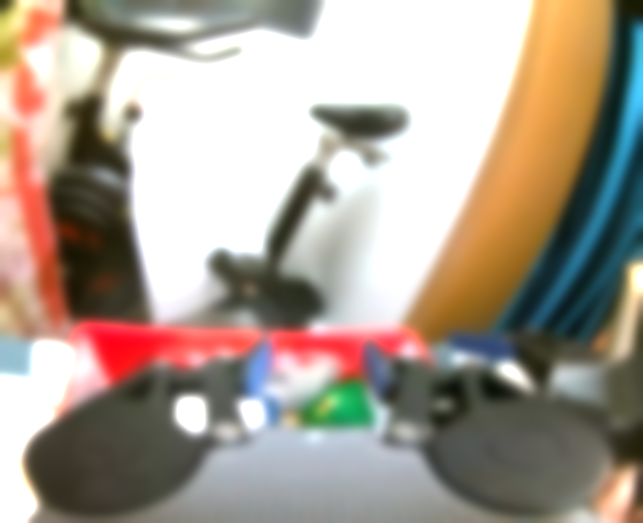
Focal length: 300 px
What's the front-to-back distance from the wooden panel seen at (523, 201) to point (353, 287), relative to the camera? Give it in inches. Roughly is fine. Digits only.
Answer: 19
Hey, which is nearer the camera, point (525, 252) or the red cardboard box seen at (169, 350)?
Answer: red cardboard box seen at (169, 350)
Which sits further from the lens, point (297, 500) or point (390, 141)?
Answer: point (390, 141)
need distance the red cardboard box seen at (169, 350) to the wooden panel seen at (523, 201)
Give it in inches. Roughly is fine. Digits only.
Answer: 27
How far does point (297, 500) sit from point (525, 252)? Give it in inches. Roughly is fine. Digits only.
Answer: 32
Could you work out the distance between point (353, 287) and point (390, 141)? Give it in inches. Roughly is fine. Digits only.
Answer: 19
